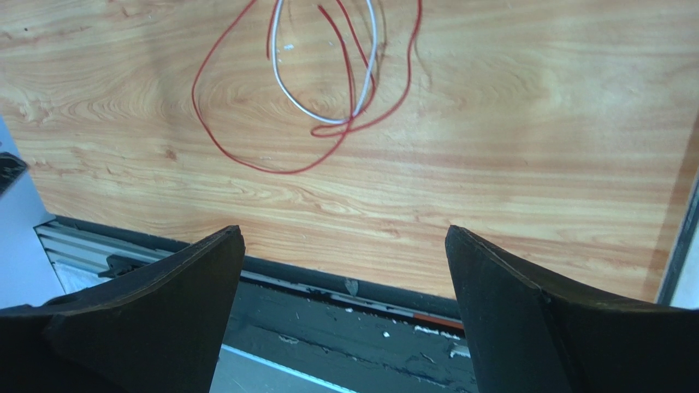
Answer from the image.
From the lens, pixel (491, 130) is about 237 mm away.
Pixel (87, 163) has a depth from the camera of 468 mm.
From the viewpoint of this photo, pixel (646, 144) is 203 mm away.
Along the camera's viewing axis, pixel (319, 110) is 287 mm out.
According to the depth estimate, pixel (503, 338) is 95 mm from the camera.
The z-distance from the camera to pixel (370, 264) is 328 mm.
